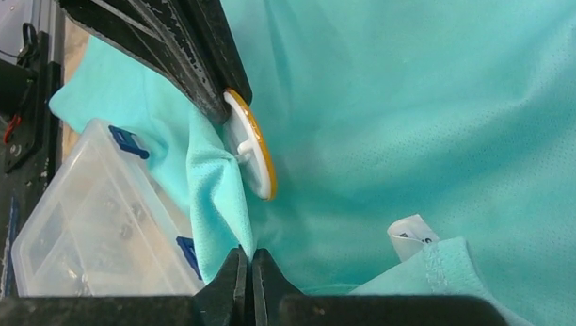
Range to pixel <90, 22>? 6.0 inches
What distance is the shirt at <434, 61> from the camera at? 7.6 inches
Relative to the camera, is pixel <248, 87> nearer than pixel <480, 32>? yes
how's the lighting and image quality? It's evenly lit and clear enough to make out the fabric texture, though a bit soft.
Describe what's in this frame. Black gripper jaws are at a turquoise cloth with a small white tag, next to a round white disc with an orange-yellow rim and a clear plastic box with blue latches.
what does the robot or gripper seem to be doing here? handling a piece of fabric
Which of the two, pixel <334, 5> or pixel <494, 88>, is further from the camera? pixel <334, 5>
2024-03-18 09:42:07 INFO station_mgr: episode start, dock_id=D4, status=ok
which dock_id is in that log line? D4
